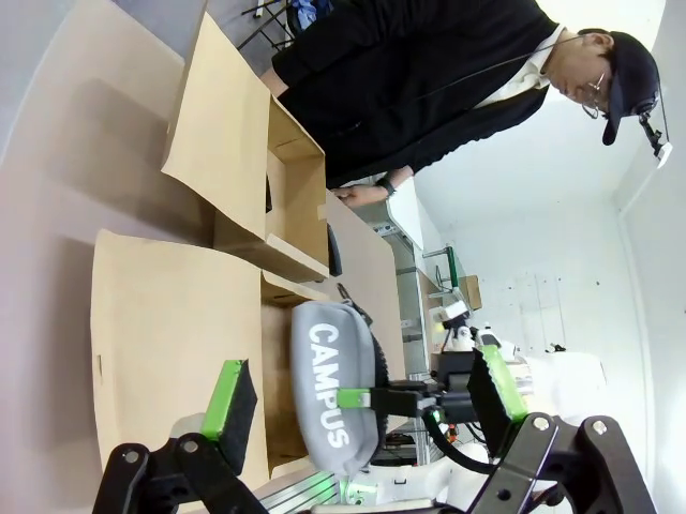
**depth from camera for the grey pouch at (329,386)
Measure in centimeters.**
approx. 45 cm

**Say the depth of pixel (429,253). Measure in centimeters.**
approx. 222 cm

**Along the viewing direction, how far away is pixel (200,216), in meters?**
approx. 0.48 m

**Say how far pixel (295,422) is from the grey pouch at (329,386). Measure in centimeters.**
approx. 19 cm

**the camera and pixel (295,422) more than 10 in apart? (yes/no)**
yes

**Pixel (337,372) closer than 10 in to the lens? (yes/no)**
no

